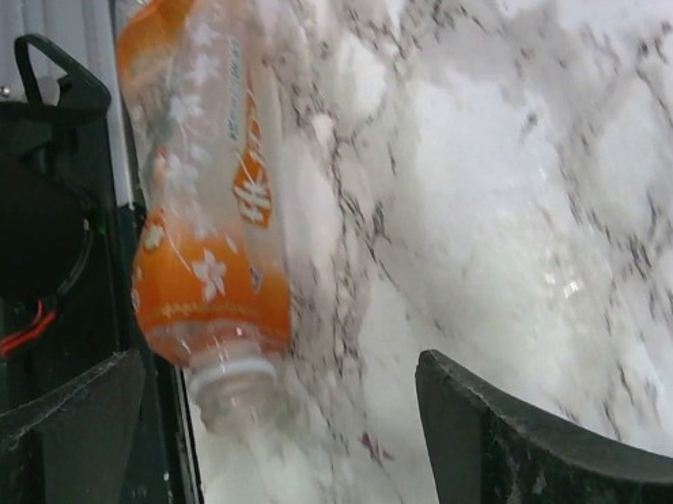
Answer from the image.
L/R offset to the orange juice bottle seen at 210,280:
Left: 2 cm
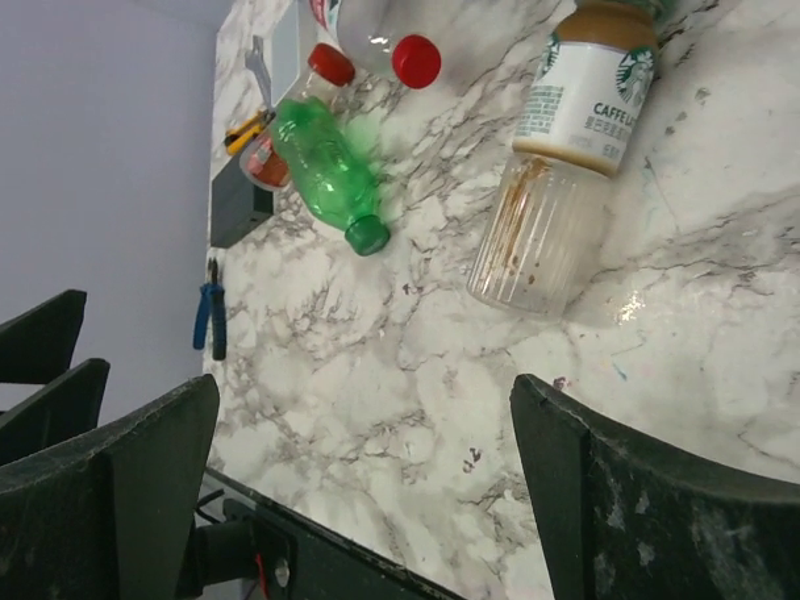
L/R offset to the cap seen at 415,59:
Right: 3 cm
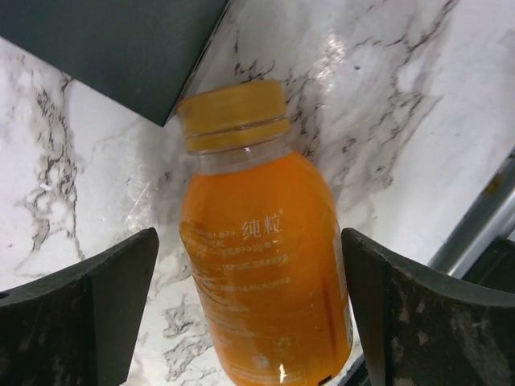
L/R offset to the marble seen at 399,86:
Right: 7 cm
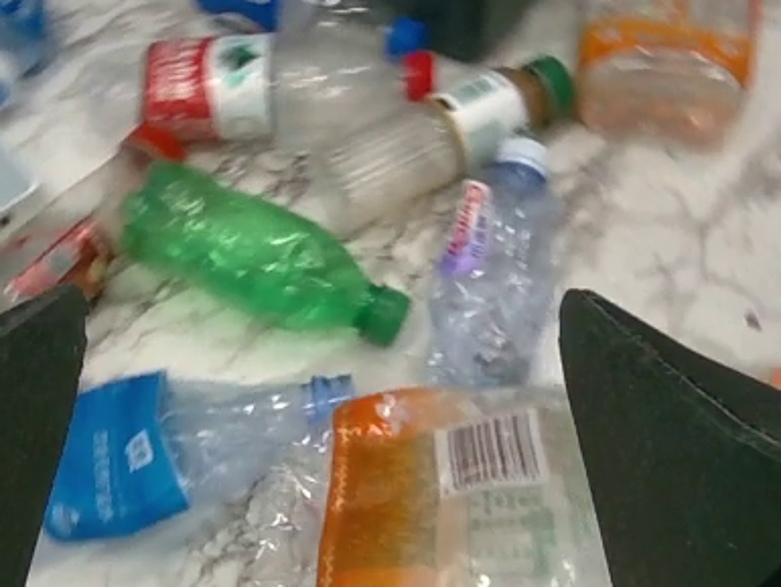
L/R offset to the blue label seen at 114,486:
Left: 10 cm
